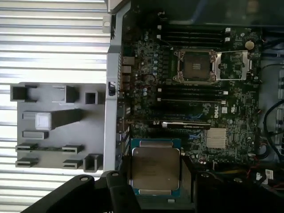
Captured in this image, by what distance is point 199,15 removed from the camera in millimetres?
350

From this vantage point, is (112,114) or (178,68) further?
(178,68)

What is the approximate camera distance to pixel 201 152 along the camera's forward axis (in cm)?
39.8

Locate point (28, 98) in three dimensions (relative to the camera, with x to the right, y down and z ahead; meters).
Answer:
(-0.276, -0.024, 0.421)

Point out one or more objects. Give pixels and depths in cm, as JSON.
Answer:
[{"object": "cpu", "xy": [155, 166], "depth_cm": 15.7}]

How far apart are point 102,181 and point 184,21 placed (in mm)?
376

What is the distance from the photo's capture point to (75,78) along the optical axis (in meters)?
0.422

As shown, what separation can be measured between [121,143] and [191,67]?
9.02 inches

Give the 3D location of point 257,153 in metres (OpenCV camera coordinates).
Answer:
(0.261, 0.103, 0.395)

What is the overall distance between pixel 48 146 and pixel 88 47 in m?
0.260

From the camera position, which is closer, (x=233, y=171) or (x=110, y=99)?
(x=110, y=99)

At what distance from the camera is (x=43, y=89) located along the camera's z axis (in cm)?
41.9

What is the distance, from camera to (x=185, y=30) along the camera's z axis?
38.8cm

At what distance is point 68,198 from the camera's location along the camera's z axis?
8.8 centimetres

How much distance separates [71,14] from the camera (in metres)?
0.418

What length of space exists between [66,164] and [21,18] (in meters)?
0.367

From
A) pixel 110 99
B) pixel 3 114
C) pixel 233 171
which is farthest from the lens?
pixel 3 114

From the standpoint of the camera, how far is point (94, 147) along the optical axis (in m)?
0.421
